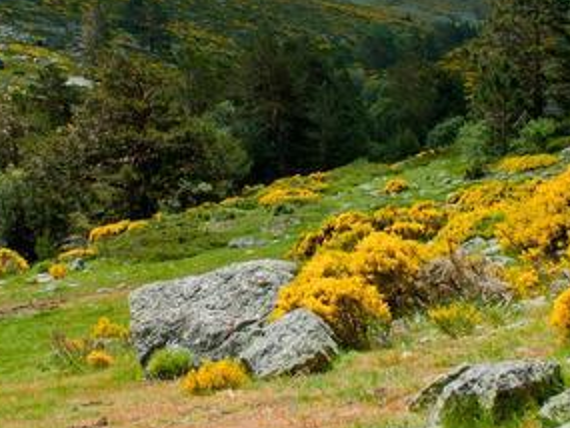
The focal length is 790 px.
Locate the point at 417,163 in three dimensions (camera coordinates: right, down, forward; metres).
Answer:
(10.50, -4.10, 62.43)

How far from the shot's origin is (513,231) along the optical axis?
1985cm

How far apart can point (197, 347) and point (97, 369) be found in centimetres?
451

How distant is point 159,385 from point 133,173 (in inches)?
1448

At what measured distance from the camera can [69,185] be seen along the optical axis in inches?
2160

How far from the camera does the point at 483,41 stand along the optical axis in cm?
7047

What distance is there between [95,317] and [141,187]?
27.2 meters

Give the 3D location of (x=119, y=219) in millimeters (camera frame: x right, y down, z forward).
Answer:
(-11263, 236, 54635)

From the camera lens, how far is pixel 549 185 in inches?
786

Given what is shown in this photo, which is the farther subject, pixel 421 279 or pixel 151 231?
pixel 151 231

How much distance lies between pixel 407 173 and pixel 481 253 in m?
35.0

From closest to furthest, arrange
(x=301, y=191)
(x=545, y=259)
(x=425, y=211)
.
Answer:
(x=545, y=259) < (x=425, y=211) < (x=301, y=191)

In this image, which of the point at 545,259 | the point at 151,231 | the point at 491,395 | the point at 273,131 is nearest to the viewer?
the point at 491,395

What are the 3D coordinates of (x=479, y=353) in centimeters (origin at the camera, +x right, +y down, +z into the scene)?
(353, 249, 1465)

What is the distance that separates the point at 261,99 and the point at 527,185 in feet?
163

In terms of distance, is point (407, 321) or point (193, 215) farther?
point (193, 215)

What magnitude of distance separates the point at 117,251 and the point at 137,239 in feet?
5.16

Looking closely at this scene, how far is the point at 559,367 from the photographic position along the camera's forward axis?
10.5 m

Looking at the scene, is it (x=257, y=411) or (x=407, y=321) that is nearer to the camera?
(x=257, y=411)

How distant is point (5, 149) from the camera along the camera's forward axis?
6495 cm

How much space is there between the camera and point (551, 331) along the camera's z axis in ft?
48.6

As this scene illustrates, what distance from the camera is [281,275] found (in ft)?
70.7

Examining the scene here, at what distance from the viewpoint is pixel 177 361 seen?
19.4m
